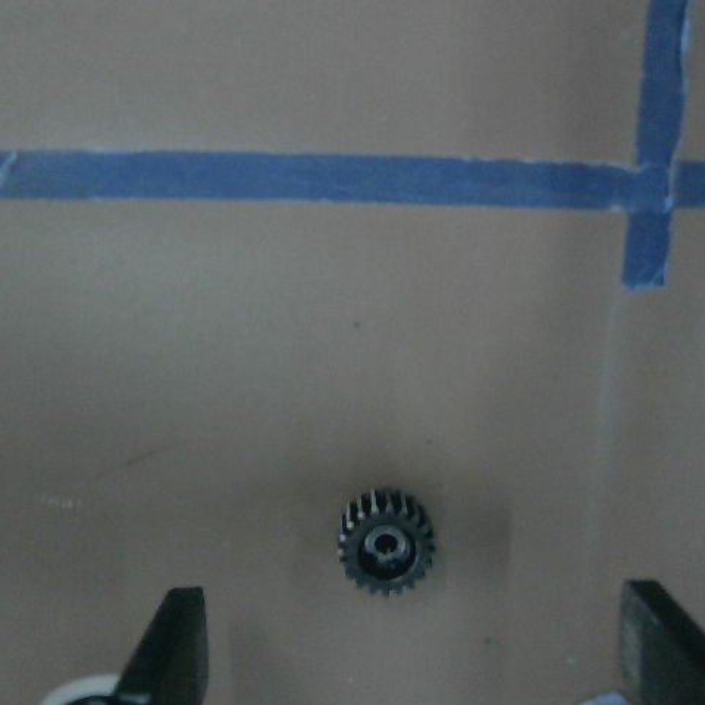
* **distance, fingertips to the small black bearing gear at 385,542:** 1.5 cm
